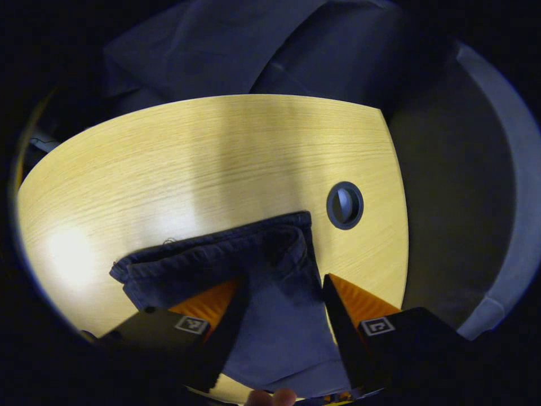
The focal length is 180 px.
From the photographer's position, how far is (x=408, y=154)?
0.222 metres

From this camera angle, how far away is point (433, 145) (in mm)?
172

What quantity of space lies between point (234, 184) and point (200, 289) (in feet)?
0.350

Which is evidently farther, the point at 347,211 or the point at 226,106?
the point at 347,211

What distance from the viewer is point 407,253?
0.832ft

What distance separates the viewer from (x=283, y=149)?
171 millimetres

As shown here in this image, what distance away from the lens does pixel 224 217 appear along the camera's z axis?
5.96 inches

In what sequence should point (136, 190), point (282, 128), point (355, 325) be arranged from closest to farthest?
point (355, 325) < point (136, 190) < point (282, 128)

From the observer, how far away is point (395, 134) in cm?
23.4

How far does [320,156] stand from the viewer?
0.611ft

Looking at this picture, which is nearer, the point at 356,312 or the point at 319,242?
the point at 356,312

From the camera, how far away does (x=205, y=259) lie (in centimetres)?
13.4

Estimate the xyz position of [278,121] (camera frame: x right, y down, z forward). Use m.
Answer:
(0.006, -0.095, 0.169)

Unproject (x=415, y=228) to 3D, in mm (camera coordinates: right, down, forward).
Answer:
(251, 49, 237)

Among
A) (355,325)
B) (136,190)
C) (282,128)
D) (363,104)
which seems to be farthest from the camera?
(363,104)

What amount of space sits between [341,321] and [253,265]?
90 millimetres

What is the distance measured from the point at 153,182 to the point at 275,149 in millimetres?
118

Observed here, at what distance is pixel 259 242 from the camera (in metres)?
0.153

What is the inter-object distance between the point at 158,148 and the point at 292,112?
14.2 centimetres

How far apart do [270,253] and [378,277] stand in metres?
0.200

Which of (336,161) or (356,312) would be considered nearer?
(356,312)

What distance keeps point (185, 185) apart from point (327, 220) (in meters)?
0.148

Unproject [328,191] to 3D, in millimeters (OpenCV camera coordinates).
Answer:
(63, -15, 189)
